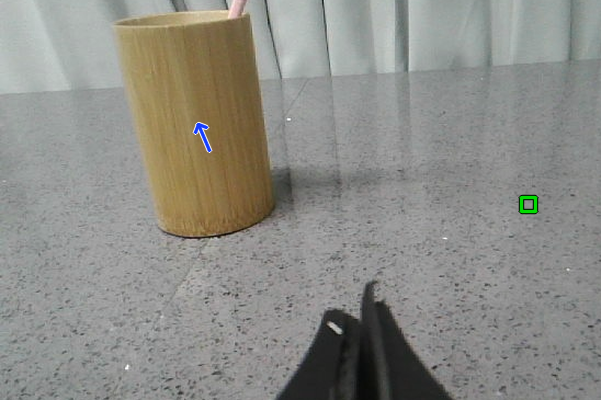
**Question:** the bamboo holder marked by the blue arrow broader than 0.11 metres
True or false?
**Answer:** False

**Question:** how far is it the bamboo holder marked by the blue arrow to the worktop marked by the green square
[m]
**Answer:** About 0.215 metres

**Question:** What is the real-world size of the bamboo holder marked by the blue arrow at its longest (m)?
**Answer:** About 0.149 metres

